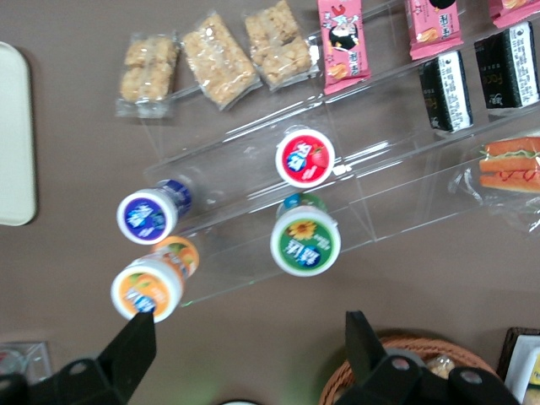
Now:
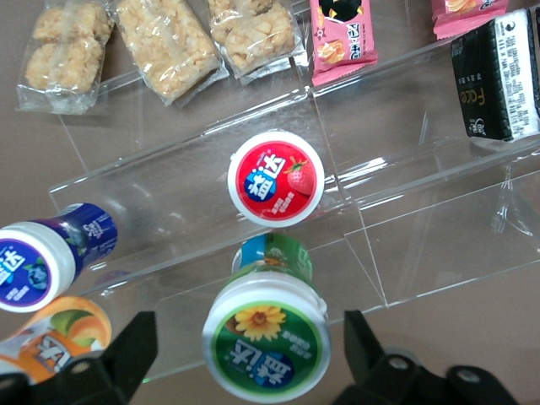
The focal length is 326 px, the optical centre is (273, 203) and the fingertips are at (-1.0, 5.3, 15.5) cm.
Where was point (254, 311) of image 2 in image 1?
[299, 224]
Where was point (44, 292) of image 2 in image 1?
[162, 231]
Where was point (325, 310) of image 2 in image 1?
[336, 224]
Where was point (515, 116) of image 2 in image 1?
[454, 116]
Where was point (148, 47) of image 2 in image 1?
[206, 68]
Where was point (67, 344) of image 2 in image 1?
[181, 259]
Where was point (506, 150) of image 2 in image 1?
[452, 137]
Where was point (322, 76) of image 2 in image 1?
[331, 87]
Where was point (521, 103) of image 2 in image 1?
[457, 108]
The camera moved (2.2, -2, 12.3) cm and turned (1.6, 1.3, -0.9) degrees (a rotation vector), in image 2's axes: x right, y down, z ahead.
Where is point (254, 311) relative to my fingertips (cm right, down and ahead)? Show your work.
In image 1: (299, 224)
Lens distortion: small
Without the rotation = (299, 224) rotated by (-1.6, -1.3, 0.9) degrees = (291, 233)
Shift in y = 233 − 311 = -78 px
Pixels from centre = 233 − 203 = 30 px
Depth = (focal length × move down − pixels from centre × move ahead) / shift = (326 × (-2) − 30 × 12.3) / (-78) = (-652 − 369) / (-78) = -1021 / (-78) = 13.1 cm
Right of the camera = (x − centre x) × depth / focal length = (254 − 273) × 13.1 / 326 = -0.8 cm
Down from the camera = (y − centre y) × depth / focal length = (311 − 203) × 13.1 / 326 = 4.3 cm
From the fingertips = (right, down, depth) − fingertips = (-0.8, 4.3, 13.1) − (-1.0, 5.3, 15.5) = (0.2, -1.0, -2.4) cm
Between the fingers? maybe
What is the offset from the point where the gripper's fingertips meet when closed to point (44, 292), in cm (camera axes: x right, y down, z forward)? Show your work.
In image 1: (162, 231)
Lens distortion: small
Without the rotation = (162, 231) rotated by (-1.6, -1.3, 0.9) degrees = (153, 239)
Shift in x = 153 − 44 = 109 px
Pixels from centre = 153 − 273 = -120 px
Depth = (focal length × move right − pixels from centre × move ahead) / shift = (326 × 2.2 − (-120) × 12.3) / 109 = (717.2 − (-1476)) / 109 = 2193.2 / 109 = 20.1 cm
Right of the camera ≈ -14.3 cm
Down from the camera ≈ 5.6 cm
From the fingertips = (right, down, depth) − fingertips = (-14.3, 5.6, 20.1) − (-1.0, 5.3, 15.5) = (-13.3, 0.3, 4.6) cm
Between the fingers? no
